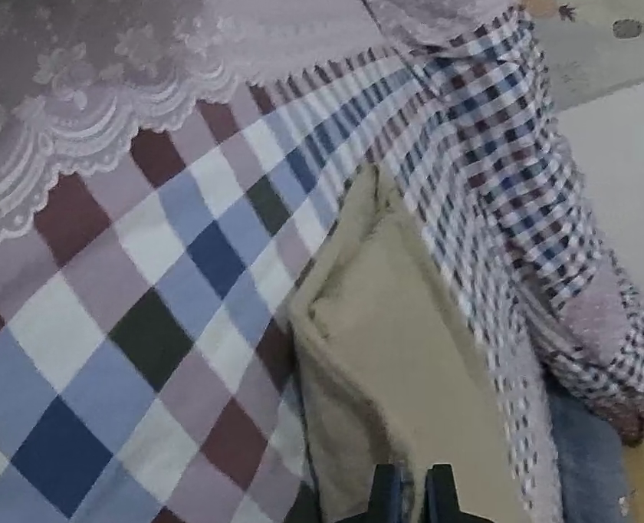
How far does the camera sit from the surface at (448, 103)? Answer in mm. Roughly is fine. Number only.
843
What is the true 3D distance from the surface at (343, 106) to the surface at (133, 138)? Answer in mm. Roughly is fine. Number only.
302
What's the distance from my viewpoint to the surface at (343, 106)? Answer in mm. Roughly is fine. Number only.
436
Is the surface at (114, 412) more distant from the camera than 80 millimeters?
yes
How far does the camera sit from the surface at (230, 293)? Answer in mm. Roughly is fine. Number only.
188
Depth check: is the surface at (83, 356) in front of the surface at (133, 138) from the camera's point of view?
yes
Depth to the surface at (346, 409), please. Answer in mm. Roughly is fine. Number only.
201
